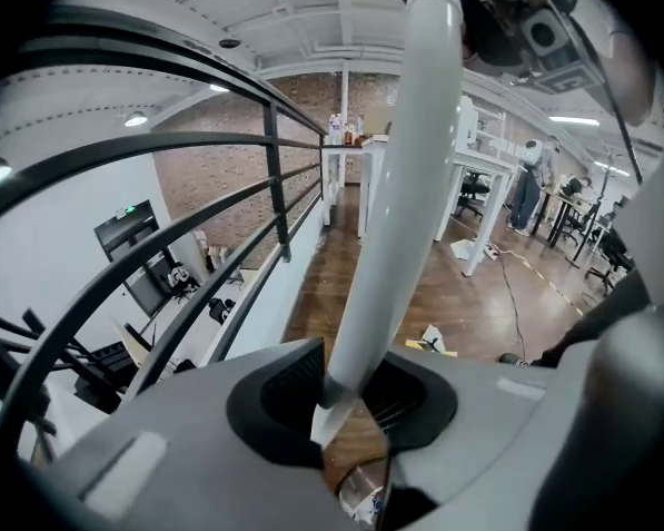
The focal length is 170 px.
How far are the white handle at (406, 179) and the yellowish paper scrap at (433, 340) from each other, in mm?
808 mm

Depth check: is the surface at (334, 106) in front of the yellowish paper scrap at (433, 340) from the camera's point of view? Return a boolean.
false

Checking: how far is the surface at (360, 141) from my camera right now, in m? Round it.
1.20 m

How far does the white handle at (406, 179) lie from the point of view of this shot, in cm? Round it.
5 cm

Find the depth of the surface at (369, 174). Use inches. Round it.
45 in

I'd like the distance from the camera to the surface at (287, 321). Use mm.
781 mm

